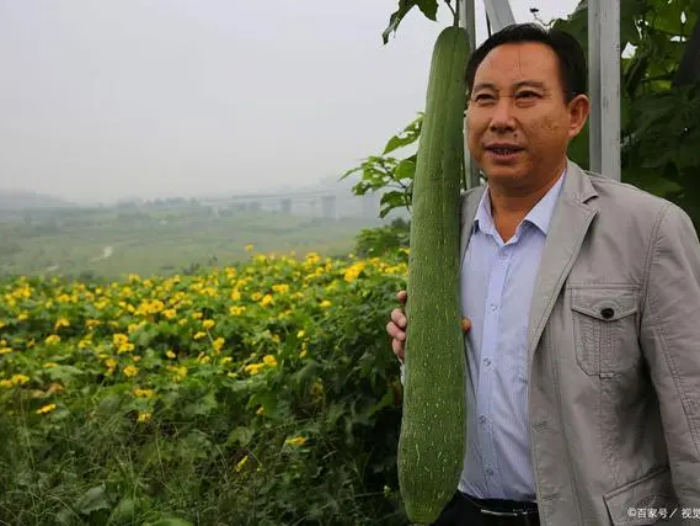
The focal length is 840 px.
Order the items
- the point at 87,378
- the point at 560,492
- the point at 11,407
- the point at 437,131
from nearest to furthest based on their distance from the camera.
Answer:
1. the point at 560,492
2. the point at 437,131
3. the point at 11,407
4. the point at 87,378

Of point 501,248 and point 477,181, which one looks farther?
point 477,181

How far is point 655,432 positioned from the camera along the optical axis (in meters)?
1.30

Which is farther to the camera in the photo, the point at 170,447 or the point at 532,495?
the point at 170,447

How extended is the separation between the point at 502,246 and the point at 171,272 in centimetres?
448

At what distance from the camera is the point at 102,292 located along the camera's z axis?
6185 millimetres

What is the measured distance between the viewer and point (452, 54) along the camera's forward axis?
163cm

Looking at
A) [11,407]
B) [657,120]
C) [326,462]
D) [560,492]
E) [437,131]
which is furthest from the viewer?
[11,407]

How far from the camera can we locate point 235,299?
5.32m

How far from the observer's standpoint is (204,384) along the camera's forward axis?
12.7 ft

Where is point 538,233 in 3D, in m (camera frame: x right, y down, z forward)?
(0.30, -0.05, 1.36)

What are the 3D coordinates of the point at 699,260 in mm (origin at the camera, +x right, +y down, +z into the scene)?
(515, -4, 1246)

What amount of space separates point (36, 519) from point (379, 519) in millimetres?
1011

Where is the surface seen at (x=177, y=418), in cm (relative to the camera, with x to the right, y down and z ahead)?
(-73, 66, 357)

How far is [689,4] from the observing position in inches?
83.5

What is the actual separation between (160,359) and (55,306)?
1.45 meters

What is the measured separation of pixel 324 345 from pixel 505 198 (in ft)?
5.04

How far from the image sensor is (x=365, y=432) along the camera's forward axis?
2.71 meters

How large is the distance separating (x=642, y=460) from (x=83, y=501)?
178 cm

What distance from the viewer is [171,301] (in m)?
5.55

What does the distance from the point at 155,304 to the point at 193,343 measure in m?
0.61

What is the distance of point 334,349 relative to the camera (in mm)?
2822

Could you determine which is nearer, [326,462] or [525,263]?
[525,263]
